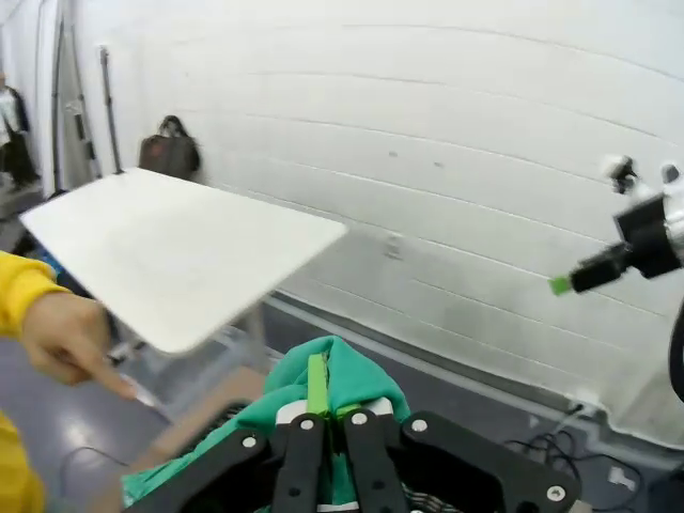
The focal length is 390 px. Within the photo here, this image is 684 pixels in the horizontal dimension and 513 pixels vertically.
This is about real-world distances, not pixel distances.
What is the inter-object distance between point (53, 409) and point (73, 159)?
7.417 ft

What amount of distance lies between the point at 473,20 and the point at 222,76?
3.847ft

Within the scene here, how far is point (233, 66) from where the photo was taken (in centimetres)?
157.1

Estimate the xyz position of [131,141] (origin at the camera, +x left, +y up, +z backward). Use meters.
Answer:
(1.476, 0.834, -2.359)

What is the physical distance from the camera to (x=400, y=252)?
5.138 ft

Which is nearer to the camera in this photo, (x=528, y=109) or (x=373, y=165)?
(x=528, y=109)

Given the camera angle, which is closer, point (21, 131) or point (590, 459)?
point (590, 459)

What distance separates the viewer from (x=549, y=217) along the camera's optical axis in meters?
1.15

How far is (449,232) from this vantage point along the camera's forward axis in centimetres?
139.4

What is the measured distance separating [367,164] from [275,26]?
0.70 metres

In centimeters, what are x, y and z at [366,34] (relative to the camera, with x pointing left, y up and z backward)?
(-8.6, 79.3, -119.9)

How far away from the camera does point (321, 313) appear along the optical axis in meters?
1.99

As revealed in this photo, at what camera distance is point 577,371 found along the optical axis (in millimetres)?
1326

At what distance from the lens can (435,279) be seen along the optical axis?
1.53 meters

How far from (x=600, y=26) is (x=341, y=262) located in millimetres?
1419

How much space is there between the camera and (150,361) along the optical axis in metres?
1.61
